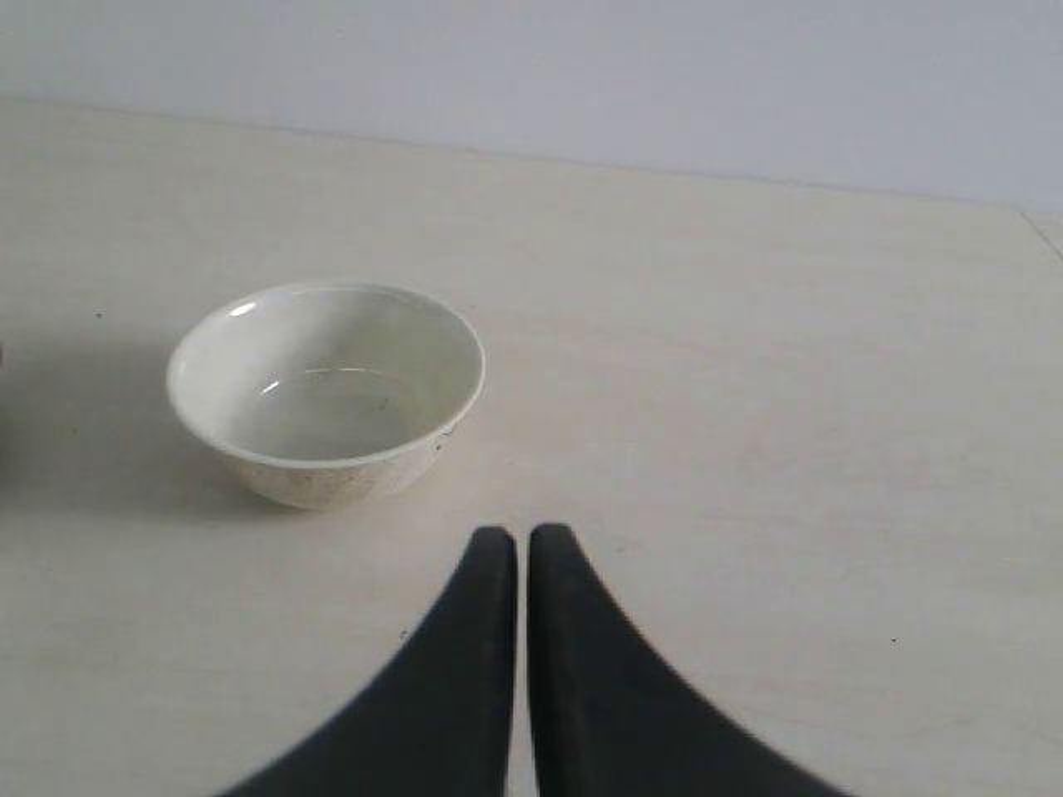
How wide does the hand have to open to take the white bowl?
About 0.118 m across.

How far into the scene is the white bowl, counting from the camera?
Maybe 0.399 m.

